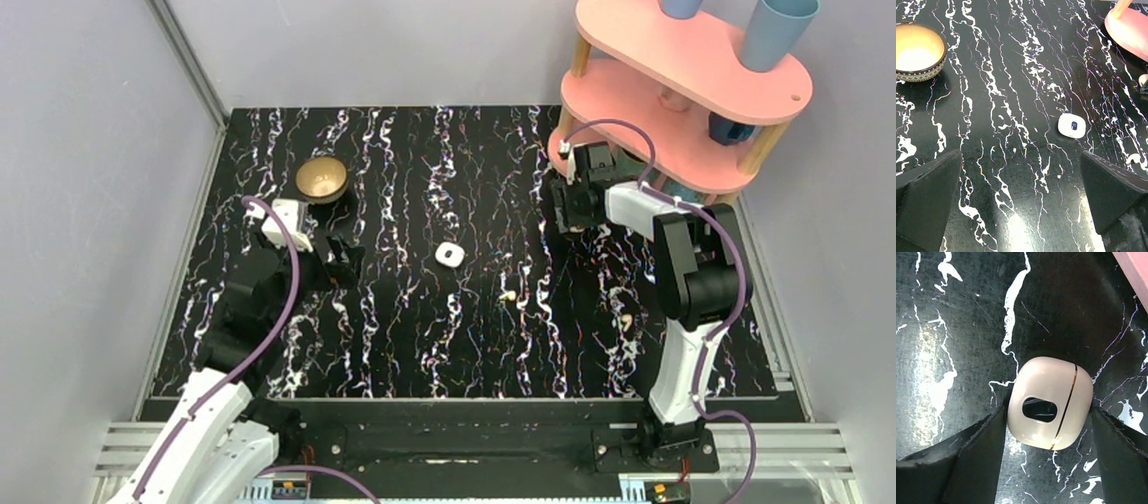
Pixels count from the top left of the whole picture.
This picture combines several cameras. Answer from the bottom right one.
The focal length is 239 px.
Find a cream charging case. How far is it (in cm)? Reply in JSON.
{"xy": [1050, 403], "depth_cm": 13.0}
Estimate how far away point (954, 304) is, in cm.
13.3
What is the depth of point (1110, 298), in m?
0.137
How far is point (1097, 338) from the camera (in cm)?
14.3
